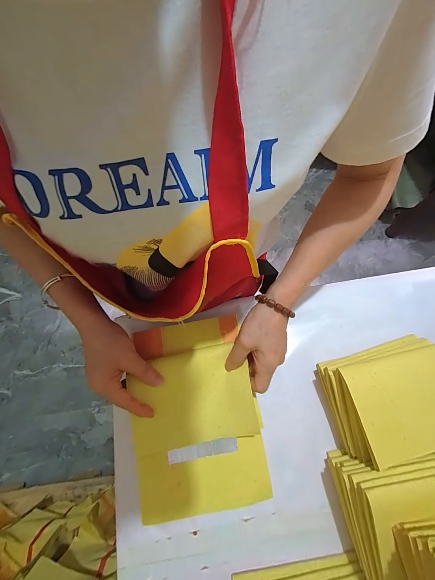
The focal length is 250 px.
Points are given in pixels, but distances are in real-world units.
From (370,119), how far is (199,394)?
326 millimetres

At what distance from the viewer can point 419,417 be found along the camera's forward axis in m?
0.293

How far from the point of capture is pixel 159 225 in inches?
6.61

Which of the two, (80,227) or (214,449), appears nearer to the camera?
(80,227)

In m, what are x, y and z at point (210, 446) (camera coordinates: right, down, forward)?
(-0.009, 0.197, 0.311)

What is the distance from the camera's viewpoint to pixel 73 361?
1.263 m

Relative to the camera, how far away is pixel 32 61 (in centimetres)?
11.4

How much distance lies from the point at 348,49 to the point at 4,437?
5.551ft

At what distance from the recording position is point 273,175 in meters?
0.163

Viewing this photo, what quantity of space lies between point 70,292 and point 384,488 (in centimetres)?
40.2

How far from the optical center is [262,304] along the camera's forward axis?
0.290 meters

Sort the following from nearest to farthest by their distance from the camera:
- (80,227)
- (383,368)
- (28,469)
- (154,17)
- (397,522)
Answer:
(154,17) < (80,227) < (397,522) < (383,368) < (28,469)

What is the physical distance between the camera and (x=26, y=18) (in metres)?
0.104

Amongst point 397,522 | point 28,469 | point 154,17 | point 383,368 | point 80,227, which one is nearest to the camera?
point 154,17

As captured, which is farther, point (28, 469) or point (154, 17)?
point (28, 469)

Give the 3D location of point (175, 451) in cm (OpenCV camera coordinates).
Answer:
(-5.2, 20.2, 31.0)

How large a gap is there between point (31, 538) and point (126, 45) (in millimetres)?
1135

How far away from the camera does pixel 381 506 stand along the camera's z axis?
0.249 metres

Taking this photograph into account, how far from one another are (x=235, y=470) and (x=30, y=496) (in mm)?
1205

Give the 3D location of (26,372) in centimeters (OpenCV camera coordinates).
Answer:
(-97.6, 42.2, 126.9)

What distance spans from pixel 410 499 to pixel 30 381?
60.51 inches

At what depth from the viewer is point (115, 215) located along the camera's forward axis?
16.0 cm

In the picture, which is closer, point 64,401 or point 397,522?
point 397,522
